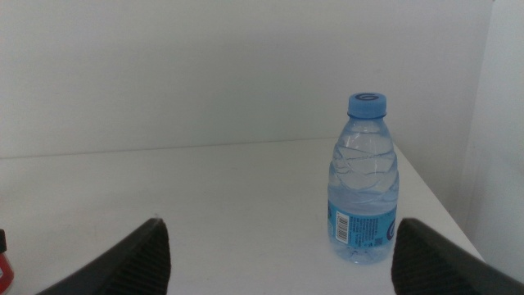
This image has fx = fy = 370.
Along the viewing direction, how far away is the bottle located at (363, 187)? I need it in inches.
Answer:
About 13.2 in.
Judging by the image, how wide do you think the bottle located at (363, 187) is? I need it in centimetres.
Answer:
About 6.2 cm.
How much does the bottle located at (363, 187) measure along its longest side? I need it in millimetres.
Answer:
About 165 mm.
